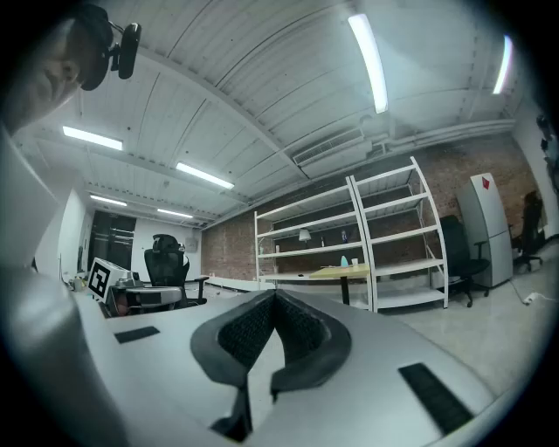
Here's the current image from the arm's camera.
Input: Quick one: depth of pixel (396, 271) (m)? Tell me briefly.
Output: 1.22 m, roughly.
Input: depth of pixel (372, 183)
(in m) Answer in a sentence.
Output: It's about 1.68 m away.
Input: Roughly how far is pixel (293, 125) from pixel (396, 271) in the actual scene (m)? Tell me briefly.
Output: Somewhere around 2.52 m.
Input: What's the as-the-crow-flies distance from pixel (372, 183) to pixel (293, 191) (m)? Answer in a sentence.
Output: I'd say 1.85 m.
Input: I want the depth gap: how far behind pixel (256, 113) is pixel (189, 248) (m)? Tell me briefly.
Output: Close to 3.86 m.
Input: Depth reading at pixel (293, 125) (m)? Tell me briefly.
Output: Around 1.82 m.
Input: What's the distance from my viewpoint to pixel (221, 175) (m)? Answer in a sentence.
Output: It's roughly 2.85 m from the lens.
